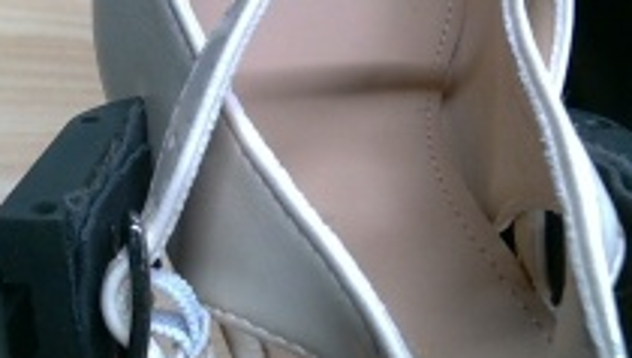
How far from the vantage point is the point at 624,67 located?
19.0 centimetres

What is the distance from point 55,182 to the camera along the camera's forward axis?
0.074 m

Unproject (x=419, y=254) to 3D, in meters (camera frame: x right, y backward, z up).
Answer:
(0.018, -0.121, -0.013)

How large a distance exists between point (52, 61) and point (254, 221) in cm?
28.5

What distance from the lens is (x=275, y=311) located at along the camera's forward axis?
0.083 metres

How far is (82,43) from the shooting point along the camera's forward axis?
0.337 m

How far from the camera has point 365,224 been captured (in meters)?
0.122

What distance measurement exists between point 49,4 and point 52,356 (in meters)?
0.312

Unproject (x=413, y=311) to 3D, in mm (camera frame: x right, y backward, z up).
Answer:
(16, -115, -23)

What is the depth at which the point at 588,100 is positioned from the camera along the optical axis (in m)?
0.201

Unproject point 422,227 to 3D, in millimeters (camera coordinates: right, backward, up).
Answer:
(20, -124, -9)

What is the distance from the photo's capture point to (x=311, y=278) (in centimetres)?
8.0

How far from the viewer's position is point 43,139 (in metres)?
0.312

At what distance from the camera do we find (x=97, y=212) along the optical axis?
7.3cm
